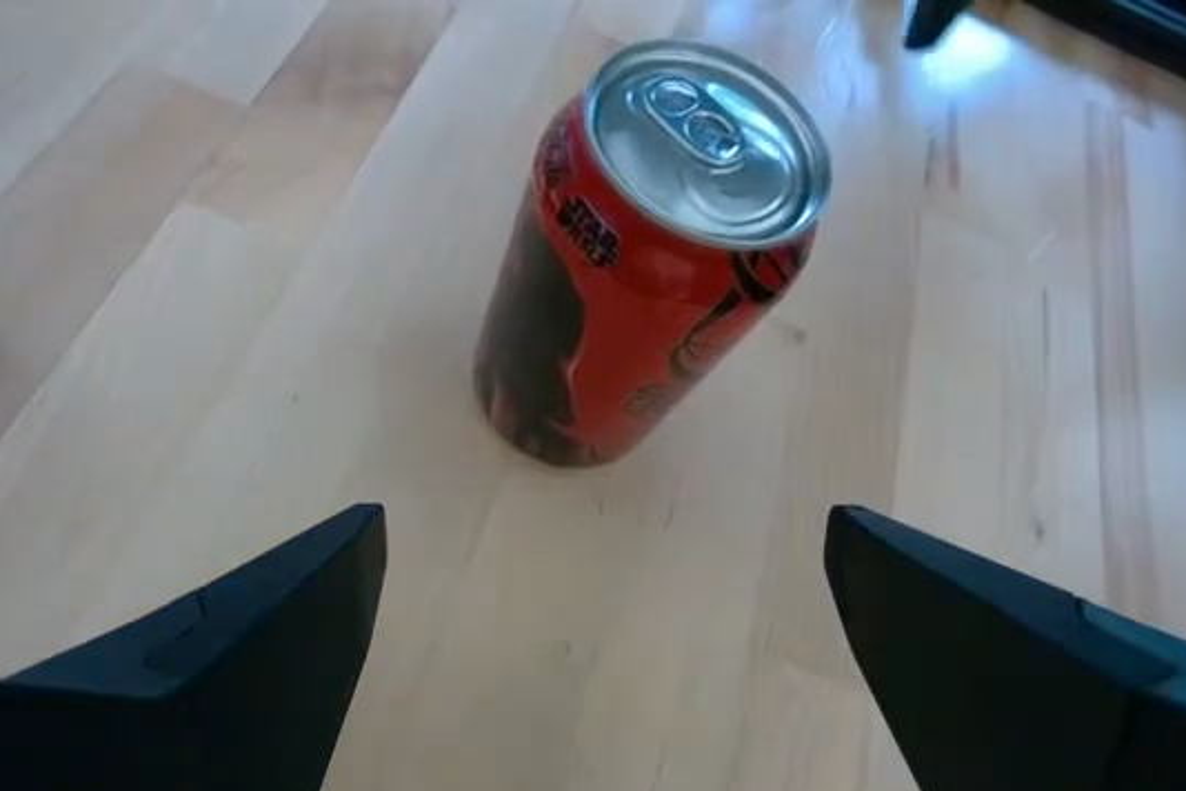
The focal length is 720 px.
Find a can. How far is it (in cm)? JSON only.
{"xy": [680, 169], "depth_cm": 14.8}
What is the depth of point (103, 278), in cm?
23.5
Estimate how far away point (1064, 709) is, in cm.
6.4
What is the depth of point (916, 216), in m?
0.34
